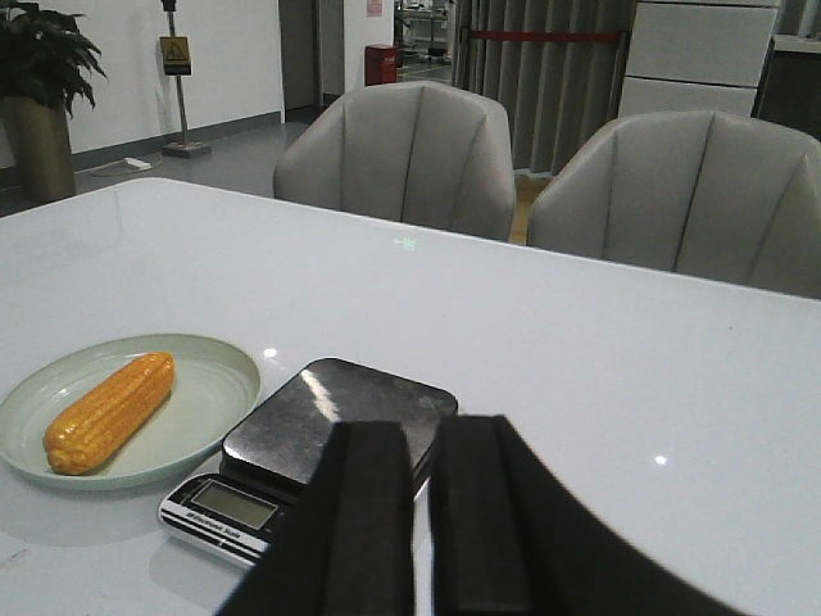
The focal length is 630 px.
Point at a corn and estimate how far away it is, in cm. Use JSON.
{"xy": [95, 426], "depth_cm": 44.9}
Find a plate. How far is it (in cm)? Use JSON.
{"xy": [218, 381], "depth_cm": 56.1}
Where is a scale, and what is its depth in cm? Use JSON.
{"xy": [228, 512], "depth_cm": 40.3}
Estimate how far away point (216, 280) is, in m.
0.772
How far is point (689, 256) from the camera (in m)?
1.097
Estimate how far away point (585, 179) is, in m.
1.101
